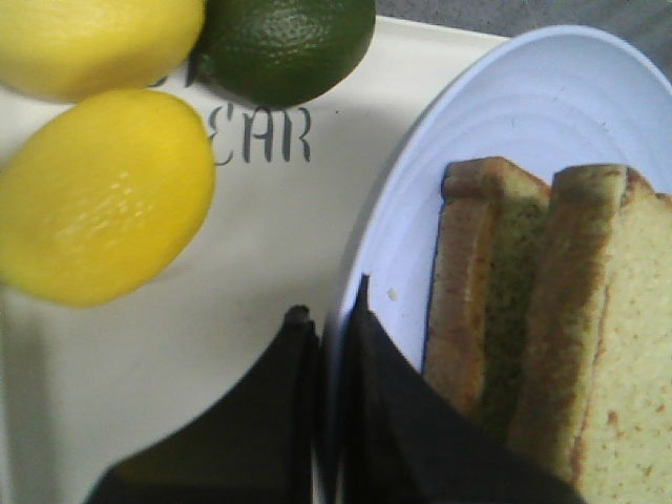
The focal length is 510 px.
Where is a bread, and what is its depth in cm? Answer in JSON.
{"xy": [494, 214], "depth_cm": 16.2}
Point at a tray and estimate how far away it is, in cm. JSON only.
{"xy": [99, 382], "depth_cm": 18.4}
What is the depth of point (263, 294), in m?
0.23
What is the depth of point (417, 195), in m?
0.17
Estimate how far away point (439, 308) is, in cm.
16.8
